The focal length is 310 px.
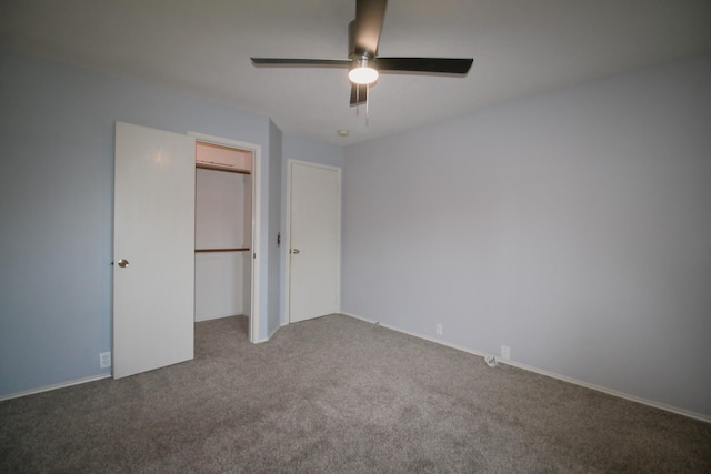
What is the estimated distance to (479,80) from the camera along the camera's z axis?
2568 millimetres

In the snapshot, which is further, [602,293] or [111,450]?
[602,293]

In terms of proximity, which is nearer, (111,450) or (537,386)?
(111,450)

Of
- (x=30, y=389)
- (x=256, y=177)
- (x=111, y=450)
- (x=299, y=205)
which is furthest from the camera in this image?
(x=299, y=205)

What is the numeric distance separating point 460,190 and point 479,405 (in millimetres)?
2068

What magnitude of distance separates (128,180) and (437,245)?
3055 millimetres

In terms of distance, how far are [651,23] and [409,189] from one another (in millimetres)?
2387

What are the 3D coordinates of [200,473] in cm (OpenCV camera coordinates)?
(-81, 123, 163)

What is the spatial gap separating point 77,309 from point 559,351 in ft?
13.1

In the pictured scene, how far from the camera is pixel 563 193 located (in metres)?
2.68

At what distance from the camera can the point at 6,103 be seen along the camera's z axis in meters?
2.20

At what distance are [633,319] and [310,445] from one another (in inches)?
98.9

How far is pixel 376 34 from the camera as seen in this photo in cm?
154

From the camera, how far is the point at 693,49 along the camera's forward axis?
2.09 metres

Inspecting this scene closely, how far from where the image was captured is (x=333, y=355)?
3.16 m

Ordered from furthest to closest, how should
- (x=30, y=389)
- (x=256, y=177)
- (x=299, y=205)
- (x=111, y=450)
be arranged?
(x=299, y=205) → (x=256, y=177) → (x=30, y=389) → (x=111, y=450)

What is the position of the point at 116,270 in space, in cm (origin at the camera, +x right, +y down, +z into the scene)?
(-197, 27, 257)

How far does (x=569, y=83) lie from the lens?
2.60 m

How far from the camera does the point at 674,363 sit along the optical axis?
7.28 ft

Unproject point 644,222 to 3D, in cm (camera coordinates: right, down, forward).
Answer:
(216, -11, 232)

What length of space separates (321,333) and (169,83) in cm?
301

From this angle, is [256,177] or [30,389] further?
[256,177]

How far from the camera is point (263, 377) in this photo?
2670mm
